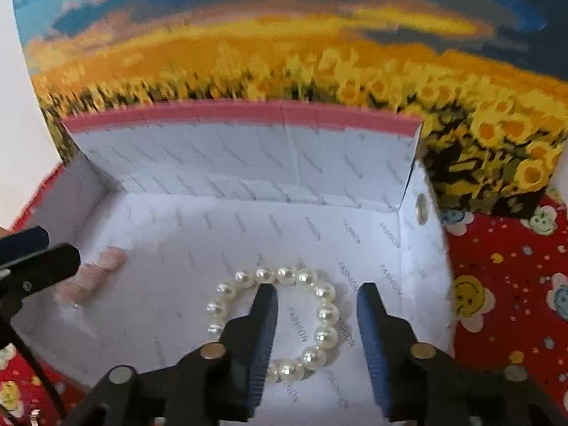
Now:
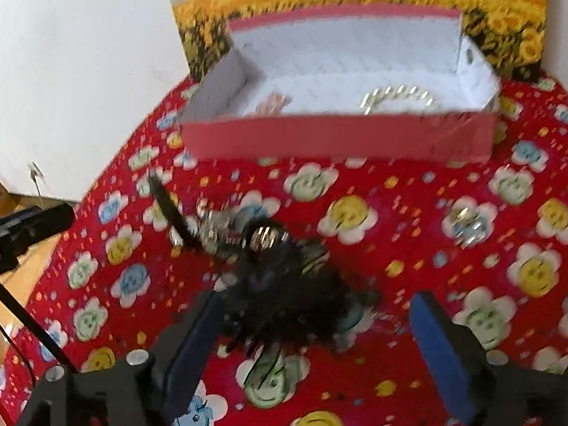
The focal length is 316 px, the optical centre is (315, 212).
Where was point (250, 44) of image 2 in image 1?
[95, 149]
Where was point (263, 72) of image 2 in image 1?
[120, 183]
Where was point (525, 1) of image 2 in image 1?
[545, 93]
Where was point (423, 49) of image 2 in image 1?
[344, 176]
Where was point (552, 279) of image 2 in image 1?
out of view
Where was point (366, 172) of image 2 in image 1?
out of view
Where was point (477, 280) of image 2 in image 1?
out of view
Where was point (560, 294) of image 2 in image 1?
out of view
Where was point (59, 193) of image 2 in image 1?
out of view
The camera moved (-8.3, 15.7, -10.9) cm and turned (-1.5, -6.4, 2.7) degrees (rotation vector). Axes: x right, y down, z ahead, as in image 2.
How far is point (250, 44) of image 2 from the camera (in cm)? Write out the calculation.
In image 1: (95, 149)
Lens distortion: too large to triangulate
Depth by eye ≈ 34.4 cm
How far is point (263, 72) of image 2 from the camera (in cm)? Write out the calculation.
In image 1: (120, 183)
Lens distortion: too large to triangulate
Depth by eye ≈ 37.8 cm
